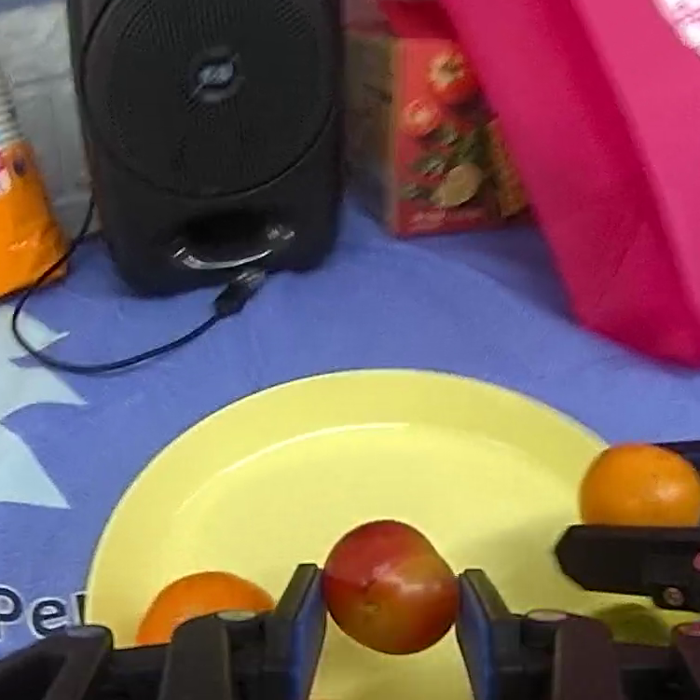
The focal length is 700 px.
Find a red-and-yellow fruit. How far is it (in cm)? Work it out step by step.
Pixel: (391, 588)
Endpoints: (344, 535), (432, 645)
Size in pixels = √((432 - 344)² + (645 - 535)²) = 141 px
True size ≈ 2.9 cm
Depth = focal length · true size / size in pixels = 700 · 2.9 / 141 = 14.4 cm
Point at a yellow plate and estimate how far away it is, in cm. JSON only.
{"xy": [216, 472], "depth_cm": 23.7}
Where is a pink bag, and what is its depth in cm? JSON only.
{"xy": [673, 80], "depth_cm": 27.8}
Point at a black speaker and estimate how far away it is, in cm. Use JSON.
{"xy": [202, 52], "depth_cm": 26.3}
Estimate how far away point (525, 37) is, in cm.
27.5
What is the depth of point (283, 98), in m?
0.29
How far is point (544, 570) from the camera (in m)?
0.22
